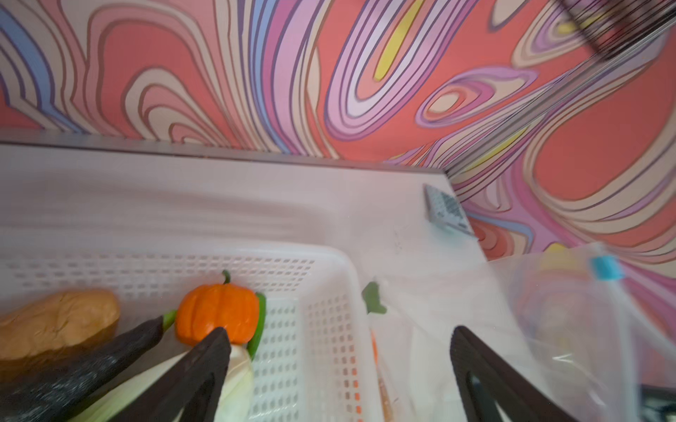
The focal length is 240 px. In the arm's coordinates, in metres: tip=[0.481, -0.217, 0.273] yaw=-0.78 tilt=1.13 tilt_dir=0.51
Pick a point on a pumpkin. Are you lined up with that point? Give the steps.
Pumpkin: pixel (217, 315)
Going straight down, the gripper lands at: (244, 362)
Error right in the image ≈ -0.033 m
Error up in the image ≈ 0.035 m
Image right, in the arm's axes = (cos(yaw), sin(yaw)) = (cos(-0.78), sin(-0.78)) = (0.711, -0.703)
Image up, in the arm's axes = (-sin(yaw), cos(yaw)) = (0.703, 0.711)
Move = error right * image right + error up * image up = -0.033 * (0.711, -0.703) + 0.035 * (0.703, 0.711) = (0.001, 0.048) m
Target = tip + move = (0.481, -0.217) + (0.001, 0.048) = (0.482, -0.169) m
Distance to move = sqrt(0.001^2 + 0.048^2) = 0.048 m
Lined up (within 0.02 m)? 0.048 >= 0.02, so no
